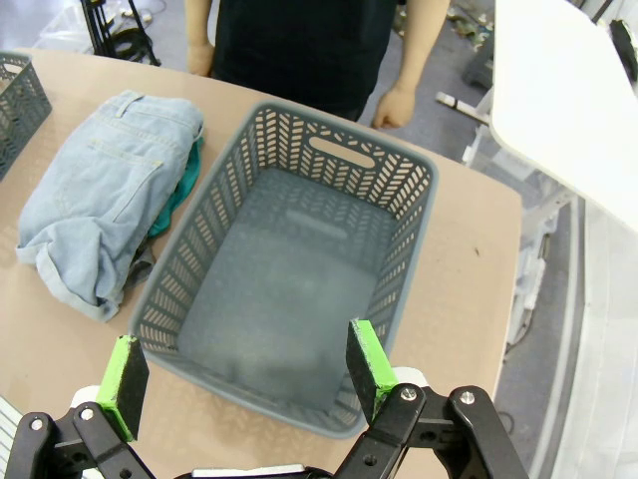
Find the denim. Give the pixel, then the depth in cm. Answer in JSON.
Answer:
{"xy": [100, 210], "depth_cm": 38.3}

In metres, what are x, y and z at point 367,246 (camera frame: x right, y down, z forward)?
(0.063, 0.001, 0.466)

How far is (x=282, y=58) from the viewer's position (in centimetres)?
59.7

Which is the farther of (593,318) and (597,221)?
(597,221)

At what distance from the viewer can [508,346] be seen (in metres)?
1.36

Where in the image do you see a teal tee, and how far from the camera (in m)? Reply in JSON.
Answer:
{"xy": [182, 188], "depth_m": 0.461}

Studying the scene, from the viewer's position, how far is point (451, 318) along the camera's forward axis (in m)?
0.44

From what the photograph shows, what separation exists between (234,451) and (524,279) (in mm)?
1451

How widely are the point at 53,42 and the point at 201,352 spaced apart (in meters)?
2.42

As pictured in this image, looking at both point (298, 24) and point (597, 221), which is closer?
point (298, 24)

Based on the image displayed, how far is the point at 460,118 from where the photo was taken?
1.78 metres

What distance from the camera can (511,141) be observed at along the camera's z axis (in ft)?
1.96

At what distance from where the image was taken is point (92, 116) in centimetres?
42.7

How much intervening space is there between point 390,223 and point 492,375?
9.86 inches

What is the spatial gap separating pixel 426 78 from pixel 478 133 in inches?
19.73

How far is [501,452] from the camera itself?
70mm

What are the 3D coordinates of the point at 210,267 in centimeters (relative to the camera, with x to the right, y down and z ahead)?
(-13.2, 2.7, 43.2)

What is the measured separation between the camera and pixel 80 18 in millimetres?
1779

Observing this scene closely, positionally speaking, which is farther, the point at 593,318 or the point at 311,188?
the point at 593,318
